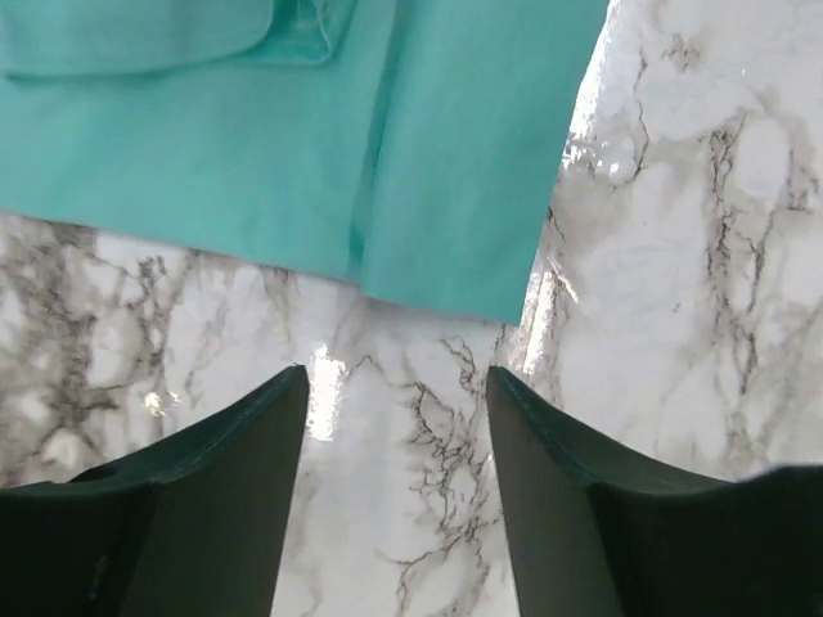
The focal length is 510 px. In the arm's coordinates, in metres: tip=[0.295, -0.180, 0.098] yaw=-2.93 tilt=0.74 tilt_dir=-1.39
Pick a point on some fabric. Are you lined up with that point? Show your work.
Fabric: pixel (367, 142)
Where the gripper would land if it went straight down: (395, 329)
Error right in the image ≈ -0.012 m
Error up in the image ≈ 0.082 m
Image right, in the arm's axes = (cos(yaw), sin(yaw)) = (cos(-2.93), sin(-2.93)) = (-0.978, -0.210)
Image up, in the arm's axes = (-sin(yaw), cos(yaw)) = (0.210, -0.978)
Move = error right × image right + error up × image up = -0.012 × (-0.978, -0.210) + 0.082 × (0.210, -0.978) = (0.029, -0.078) m
Target = tip + move = (0.295, -0.180) + (0.029, -0.078) = (0.324, -0.258) m
Length of the move = √(0.029² + (-0.078)²) = 0.083 m
Lined up (within 0.02 m)? 0.083 ≥ 0.02, so no
